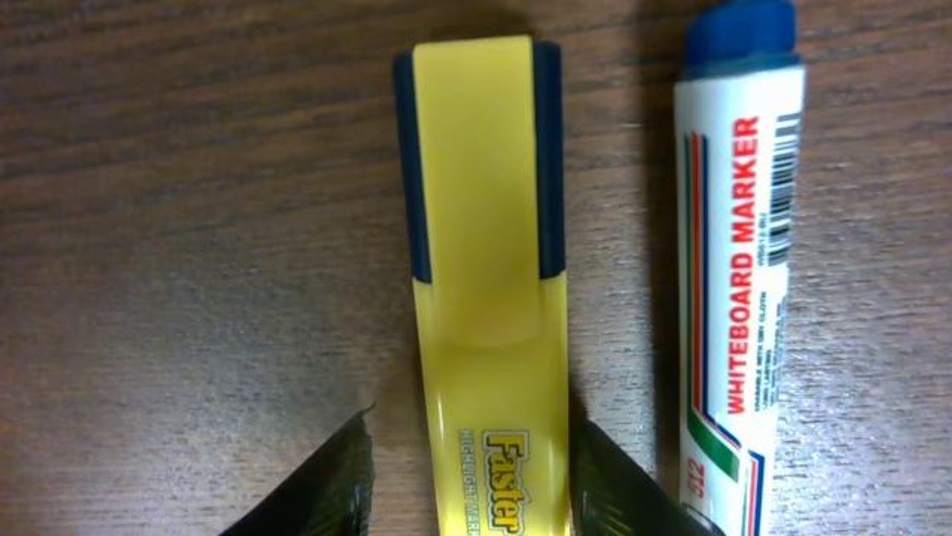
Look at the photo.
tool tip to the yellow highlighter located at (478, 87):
6.6 centimetres
